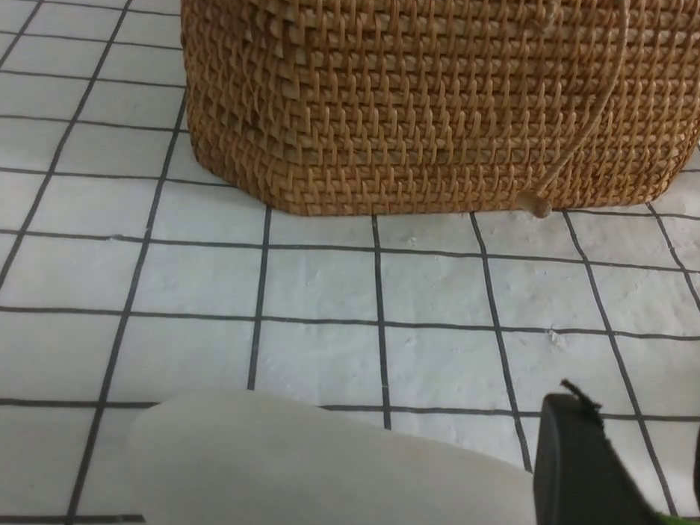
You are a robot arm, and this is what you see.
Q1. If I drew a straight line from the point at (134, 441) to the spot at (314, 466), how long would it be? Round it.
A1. ~6 cm

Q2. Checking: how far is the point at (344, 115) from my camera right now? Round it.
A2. ~27 cm

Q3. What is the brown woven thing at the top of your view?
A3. A wicker basket

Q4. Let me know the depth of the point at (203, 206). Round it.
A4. ~30 cm

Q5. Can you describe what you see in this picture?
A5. A brown woven basket sits on a white surface with a black grid pattern, with a smooth white shape and a dark object partly visible in the foreground.

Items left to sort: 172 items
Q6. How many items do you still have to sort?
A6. 172 items

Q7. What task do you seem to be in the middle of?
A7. I seem to be working near a container on a table, perhaps to move something into or out of it.

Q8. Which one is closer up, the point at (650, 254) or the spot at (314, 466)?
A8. the spot at (314, 466)

